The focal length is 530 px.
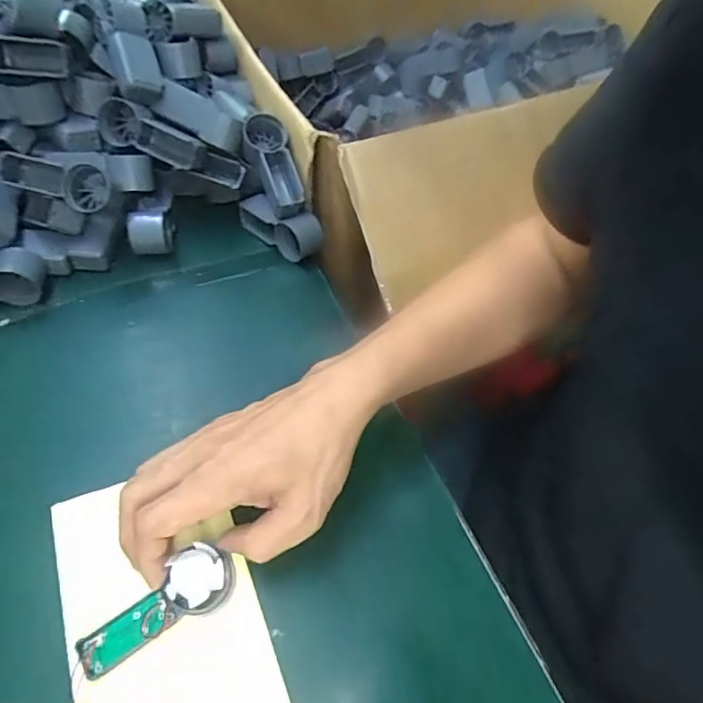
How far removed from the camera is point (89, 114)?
0.497 metres

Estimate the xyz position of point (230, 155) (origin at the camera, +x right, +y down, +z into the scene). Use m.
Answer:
(-0.115, -0.186, 0.506)

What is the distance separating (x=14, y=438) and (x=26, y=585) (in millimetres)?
108

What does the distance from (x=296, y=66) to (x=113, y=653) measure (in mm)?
804

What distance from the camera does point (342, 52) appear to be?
0.849 m

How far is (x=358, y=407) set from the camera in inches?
12.22

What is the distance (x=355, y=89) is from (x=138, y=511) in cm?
75.7

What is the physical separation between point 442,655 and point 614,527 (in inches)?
5.12

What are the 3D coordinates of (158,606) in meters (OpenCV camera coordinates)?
(-0.113, 0.149, 0.311)

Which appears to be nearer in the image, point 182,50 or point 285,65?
point 182,50

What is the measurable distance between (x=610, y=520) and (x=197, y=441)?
25.6 cm

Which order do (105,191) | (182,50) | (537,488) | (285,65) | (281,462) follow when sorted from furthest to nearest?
(285,65) > (182,50) > (105,191) > (537,488) > (281,462)

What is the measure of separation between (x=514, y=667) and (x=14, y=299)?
0.477m

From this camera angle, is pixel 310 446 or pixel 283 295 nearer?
pixel 310 446

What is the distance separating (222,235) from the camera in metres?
0.536

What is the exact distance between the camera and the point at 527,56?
836 mm

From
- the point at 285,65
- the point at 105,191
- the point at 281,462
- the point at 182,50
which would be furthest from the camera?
the point at 285,65

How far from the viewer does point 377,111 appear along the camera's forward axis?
832mm

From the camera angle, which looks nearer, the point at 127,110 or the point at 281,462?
the point at 281,462

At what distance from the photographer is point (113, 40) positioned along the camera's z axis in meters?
0.503

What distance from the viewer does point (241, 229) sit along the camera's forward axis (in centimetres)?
53.9

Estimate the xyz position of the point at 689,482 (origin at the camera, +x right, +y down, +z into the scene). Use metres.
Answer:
(0.167, 0.065, 0.262)

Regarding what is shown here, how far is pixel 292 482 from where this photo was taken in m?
0.292
